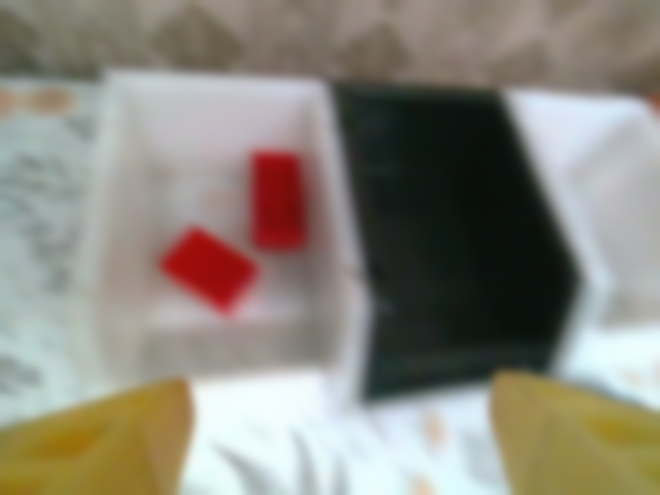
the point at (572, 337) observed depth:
21.8 centimetres.
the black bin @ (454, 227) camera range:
30.0 centimetres.
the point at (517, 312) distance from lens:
24.7 centimetres.
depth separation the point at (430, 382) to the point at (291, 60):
11.5 centimetres.
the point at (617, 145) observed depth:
30.0 centimetres.
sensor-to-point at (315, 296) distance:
25.1 centimetres.
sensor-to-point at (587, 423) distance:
6.9 centimetres.
